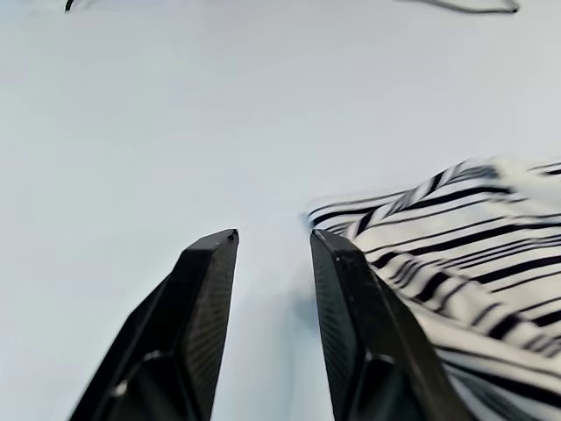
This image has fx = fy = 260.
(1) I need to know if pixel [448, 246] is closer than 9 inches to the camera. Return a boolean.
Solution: true
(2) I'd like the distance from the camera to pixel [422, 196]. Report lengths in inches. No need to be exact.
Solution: Around 6 inches.
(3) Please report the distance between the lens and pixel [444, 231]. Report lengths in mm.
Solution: That's 148 millimeters.
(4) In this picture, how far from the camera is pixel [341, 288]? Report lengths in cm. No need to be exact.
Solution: It's 6 centimeters away.
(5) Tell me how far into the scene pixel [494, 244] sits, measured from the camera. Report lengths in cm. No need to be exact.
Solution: Roughly 14 centimeters.
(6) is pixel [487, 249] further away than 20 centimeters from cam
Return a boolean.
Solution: false
